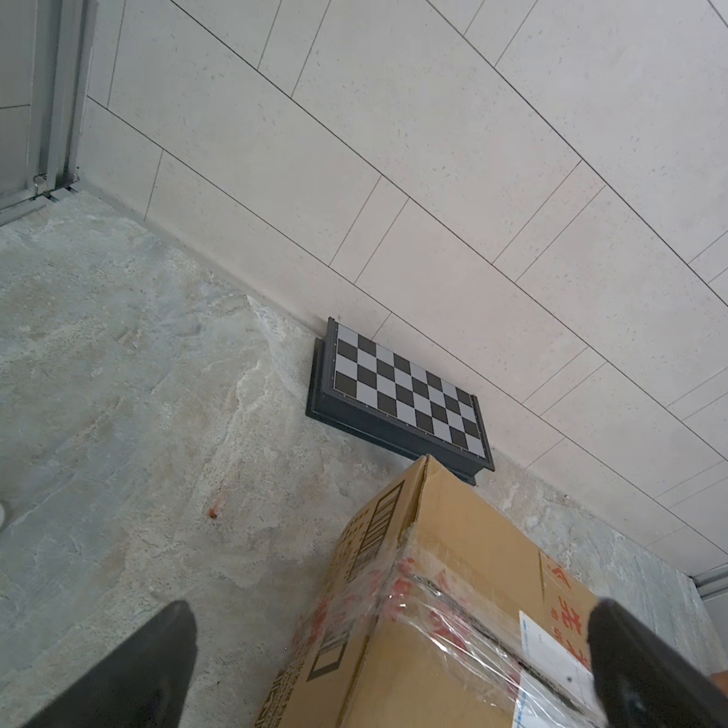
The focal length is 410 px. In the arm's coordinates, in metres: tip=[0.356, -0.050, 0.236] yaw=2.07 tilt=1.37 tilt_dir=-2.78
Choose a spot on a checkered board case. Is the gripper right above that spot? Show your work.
Checkered board case: at (375, 395)
Spot straight below the gripper: below the picture
Gap right in the picture ≈ 0.109 m
Gap up in the picture ≈ 0.308 m
Picture right, in the arm's axes = (cos(yaw), sin(yaw)) = (cos(2.07), sin(2.07)) = (-0.479, 0.878)
Picture up, in the arm's axes = (-sin(yaw), cos(yaw)) = (-0.878, -0.479)
Move = gap right · picture right + gap up · picture up = 0.109 · (-0.479, 0.878) + 0.308 · (-0.878, -0.479) = (-0.323, -0.052) m
Goal = tip + move = (0.356, -0.050) + (-0.323, -0.052) = (0.033, -0.102) m
Length of the move = √((-0.323)² + (-0.052)²) = 0.327 m
Lined up (within 0.02 m)? 0.327 ≥ 0.02, so no
